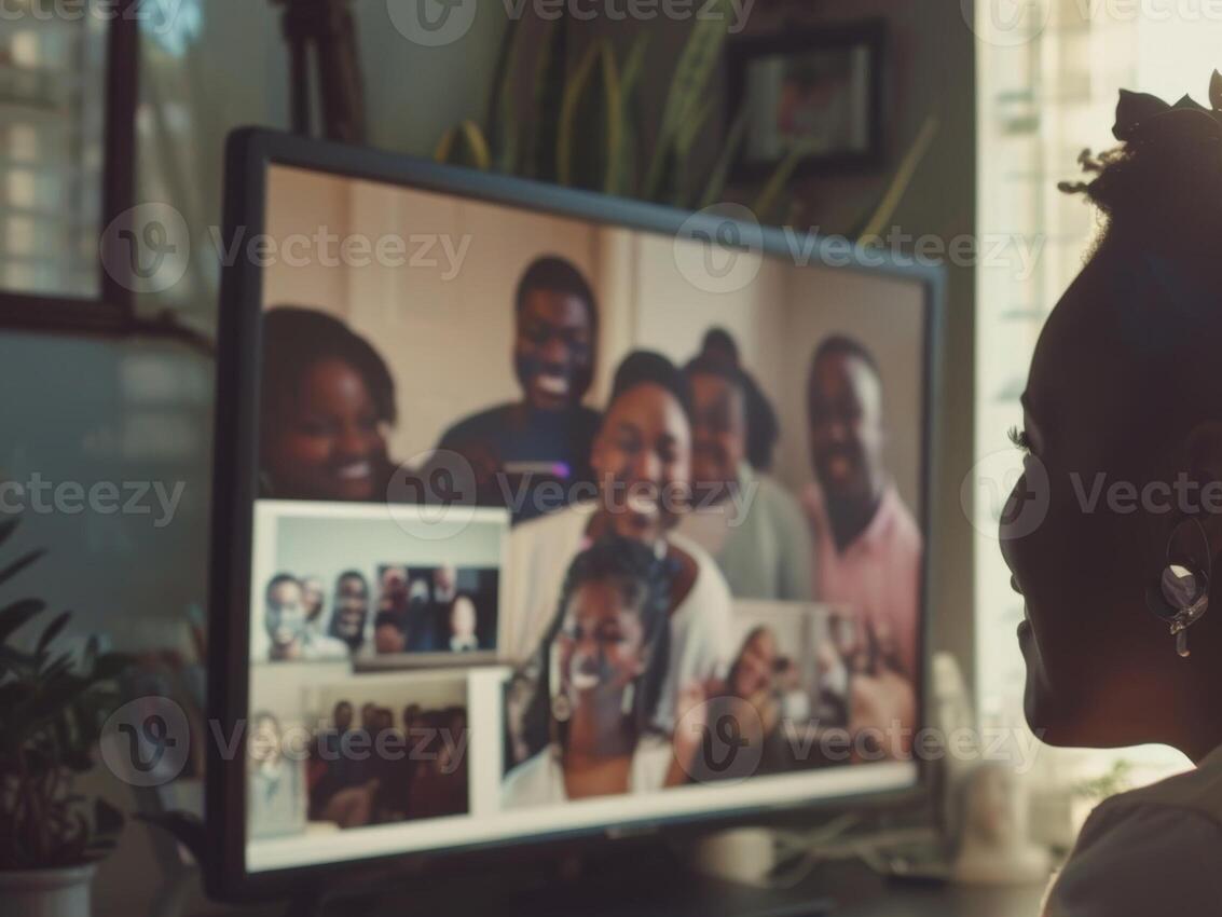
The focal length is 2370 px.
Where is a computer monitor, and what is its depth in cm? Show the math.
Pixel: (549, 516)
Edges: (216, 533), (929, 498)
Span in the image = sqrt((929 - 216)^2 + (533 - 498)^2) = 714 px
Actual span: about 43.9 cm
Distance from the camera = focal length * actual span / span in the image = 2370 * 43.9 / 714 = 145.7 cm
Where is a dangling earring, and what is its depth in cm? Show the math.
Pixel: (1181, 588)
Edges: (1179, 656), (1193, 518)
Span in the image = sqrt((1193 - 1179)^2 + (656 - 518)^2) = 139 px
Actual span: about 6.2 cm
Distance from the camera = focal length * actual span / span in the image = 2370 * 6.2 / 139 = 105.7 cm
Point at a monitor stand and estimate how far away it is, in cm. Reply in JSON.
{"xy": [576, 914], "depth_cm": 154.1}
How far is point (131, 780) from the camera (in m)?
1.428
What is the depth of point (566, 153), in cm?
171.9
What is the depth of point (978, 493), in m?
1.895
